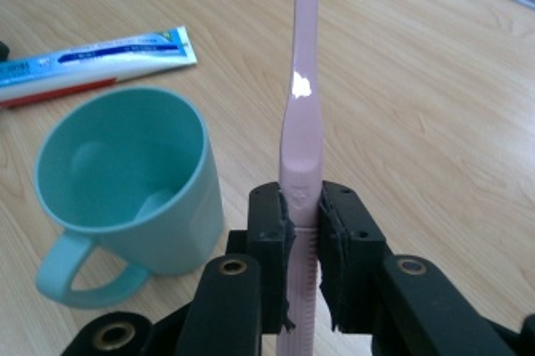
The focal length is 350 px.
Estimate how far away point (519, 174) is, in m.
0.269
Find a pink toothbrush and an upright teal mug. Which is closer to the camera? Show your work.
Pink toothbrush: at (302, 120), depth ≈ 9.2 cm
Upright teal mug: at (130, 184), depth ≈ 24.5 cm
Depths: 9.2 < 24.5
Closer to the camera: pink toothbrush
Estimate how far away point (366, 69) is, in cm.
33.3
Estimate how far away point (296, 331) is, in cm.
10.1
